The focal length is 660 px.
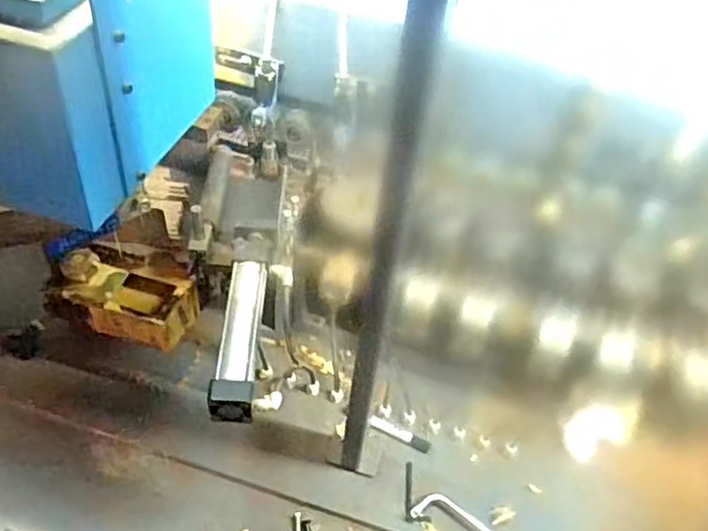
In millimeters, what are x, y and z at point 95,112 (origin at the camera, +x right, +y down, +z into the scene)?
(-240, -139, 613)

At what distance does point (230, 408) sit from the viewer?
738mm

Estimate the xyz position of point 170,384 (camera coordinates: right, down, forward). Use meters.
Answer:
(-0.290, 0.189, 1.013)

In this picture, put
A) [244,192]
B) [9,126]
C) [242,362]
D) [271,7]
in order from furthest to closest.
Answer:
[244,192]
[271,7]
[242,362]
[9,126]

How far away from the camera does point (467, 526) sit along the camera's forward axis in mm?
891

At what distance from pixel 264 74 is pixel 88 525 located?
0.692 m

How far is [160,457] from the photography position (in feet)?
3.125

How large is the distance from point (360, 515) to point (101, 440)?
39.6 cm

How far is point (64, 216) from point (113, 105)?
12.2 centimetres

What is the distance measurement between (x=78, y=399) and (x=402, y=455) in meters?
0.501

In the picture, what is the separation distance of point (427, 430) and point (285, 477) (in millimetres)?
229

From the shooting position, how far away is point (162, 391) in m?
1.005

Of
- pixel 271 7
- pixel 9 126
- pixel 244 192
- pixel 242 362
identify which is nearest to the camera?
pixel 9 126

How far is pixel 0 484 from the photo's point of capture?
89.6cm

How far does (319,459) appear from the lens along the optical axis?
0.964m

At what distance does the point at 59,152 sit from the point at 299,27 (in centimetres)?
46.7

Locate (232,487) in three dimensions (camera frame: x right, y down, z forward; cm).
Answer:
(-18.1, 33.0, 94.2)

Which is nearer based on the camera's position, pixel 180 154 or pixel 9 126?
pixel 9 126

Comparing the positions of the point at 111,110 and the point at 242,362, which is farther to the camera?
the point at 242,362

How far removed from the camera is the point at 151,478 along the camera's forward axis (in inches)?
36.70

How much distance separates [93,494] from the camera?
89.7 cm

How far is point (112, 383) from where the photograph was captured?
1.008m

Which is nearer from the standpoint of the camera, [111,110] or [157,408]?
[111,110]
